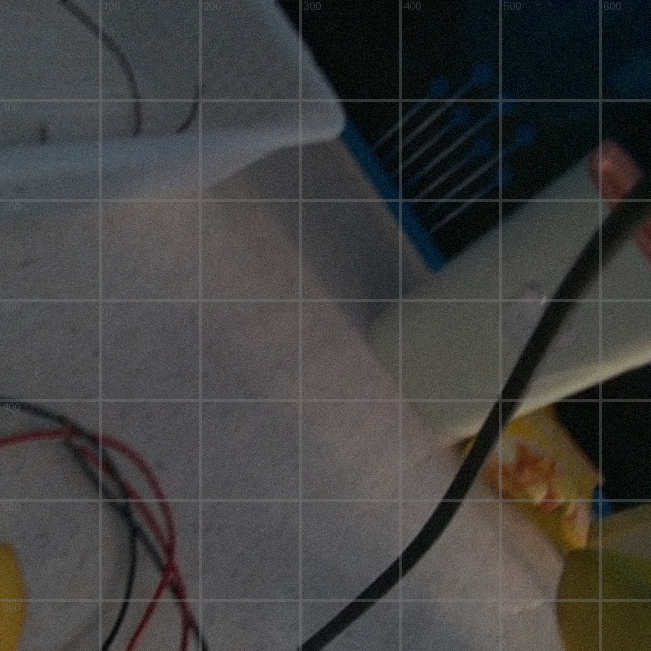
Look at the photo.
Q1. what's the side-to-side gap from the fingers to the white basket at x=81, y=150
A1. Left 3.3 inches.

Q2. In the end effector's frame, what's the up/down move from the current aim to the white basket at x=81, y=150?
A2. Up 1.1 inches.

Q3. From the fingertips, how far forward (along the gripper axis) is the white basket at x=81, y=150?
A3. About 7.5 inches.

